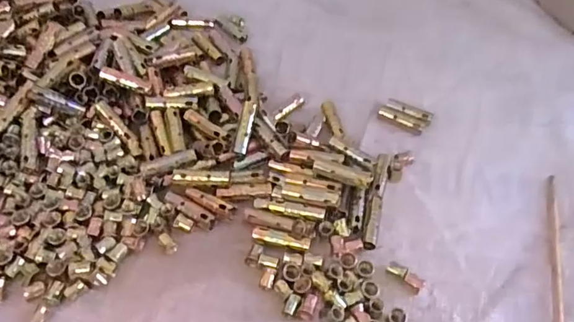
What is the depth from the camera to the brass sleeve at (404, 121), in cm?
40.5
